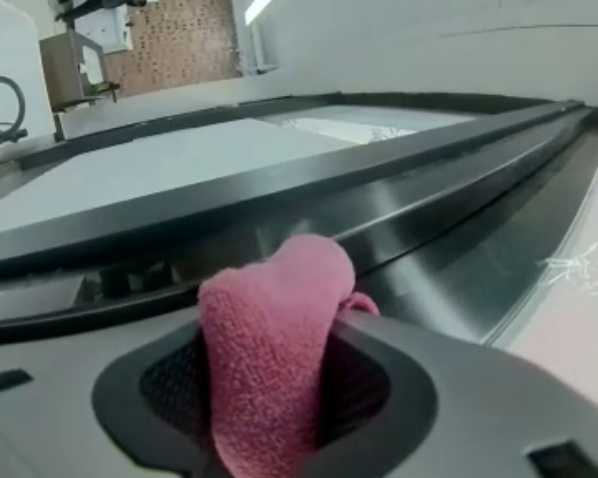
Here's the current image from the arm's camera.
What depth does the camera see the cloth at (269, 365) at in cm? Round it.
Answer: 8 cm.
From the camera, how far is the spot at (316, 45) in cm? Round it.
Answer: 197 cm.
Find the distance between the spot at (357, 258) and the camera. Report lengths in cm. Round it.
Answer: 16 cm.
Judging from the image, how far is the spot at (497, 180) from the cloth at (269, 365) in cm? Round it.
Answer: 26 cm.
Estimate how far the spot at (357, 258) lies from the spot at (148, 7) in the physical scene. Report lengths in cm. Round it.
Answer: 411 cm.
